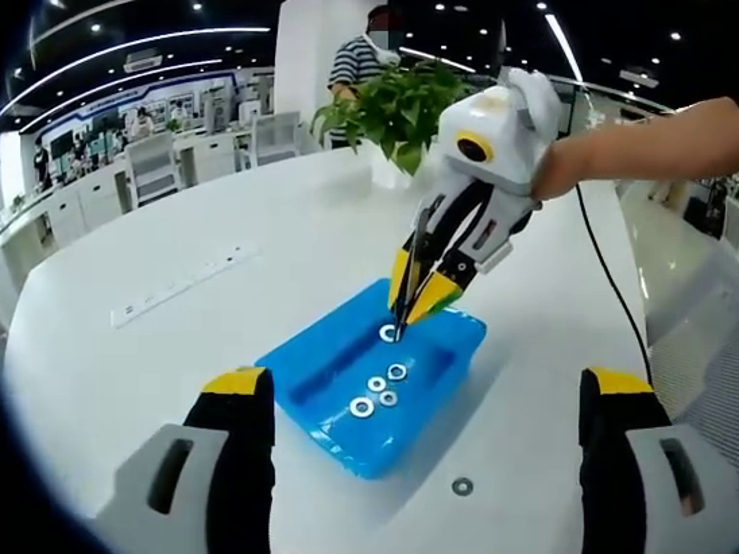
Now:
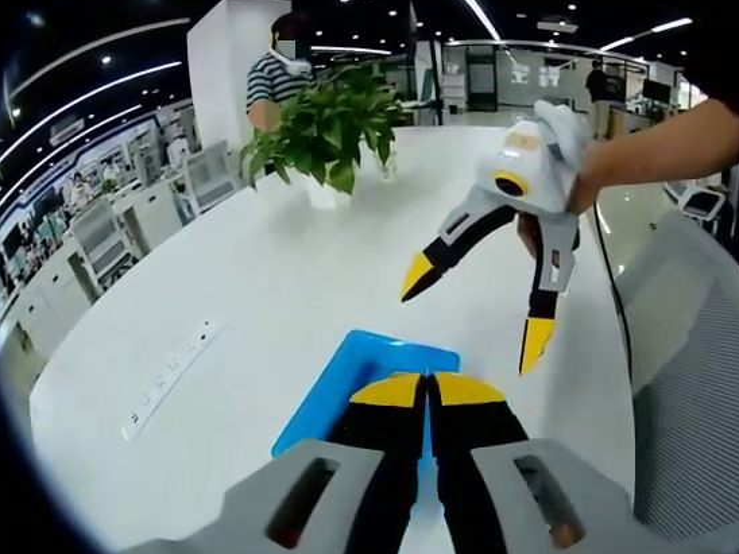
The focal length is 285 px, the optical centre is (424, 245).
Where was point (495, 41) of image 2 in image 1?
[577, 81]
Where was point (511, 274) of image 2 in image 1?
[551, 282]
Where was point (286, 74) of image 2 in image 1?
[374, 60]
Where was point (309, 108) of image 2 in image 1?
[392, 86]
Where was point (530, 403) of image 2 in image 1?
[543, 404]
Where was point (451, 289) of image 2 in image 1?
[489, 279]
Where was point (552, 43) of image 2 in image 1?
[631, 95]
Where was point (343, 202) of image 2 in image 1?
[403, 184]
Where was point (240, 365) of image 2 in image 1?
[255, 292]
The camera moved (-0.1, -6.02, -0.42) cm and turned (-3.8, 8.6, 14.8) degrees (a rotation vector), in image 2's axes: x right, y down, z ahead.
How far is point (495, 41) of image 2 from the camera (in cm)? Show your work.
In image 1: (577, 81)
Lens distortion: too large to triangulate
Estimated depth ≈ 476.9 cm
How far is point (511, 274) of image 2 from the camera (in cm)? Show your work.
In image 1: (551, 282)
Lens distortion: too large to triangulate
Estimated depth ≈ 43.5 cm
